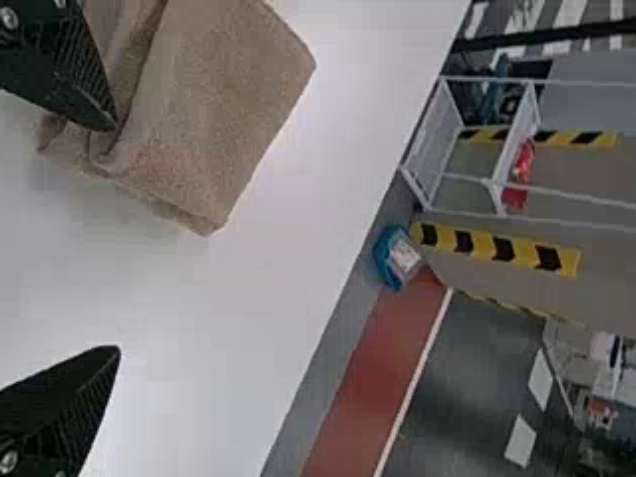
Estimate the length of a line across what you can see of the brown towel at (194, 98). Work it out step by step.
True size ≈ 12.7 cm
Edges: (105, 50), (271, 140)
Size in the image = √((271 − 105)² + (140 − 50)²) = 189 px
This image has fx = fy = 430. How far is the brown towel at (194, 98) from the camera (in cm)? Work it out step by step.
Depth = focal length × true size ÷ size in the image = 430 × 12.7 ÷ 189 = 28.9 cm
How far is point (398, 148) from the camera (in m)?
0.558
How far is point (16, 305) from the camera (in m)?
0.266
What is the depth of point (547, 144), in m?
2.180
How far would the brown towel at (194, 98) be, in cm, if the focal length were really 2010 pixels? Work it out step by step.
Depth = focal length × true size ÷ size in the image = 2010 × 12.7 ÷ 189 = 135.1 cm
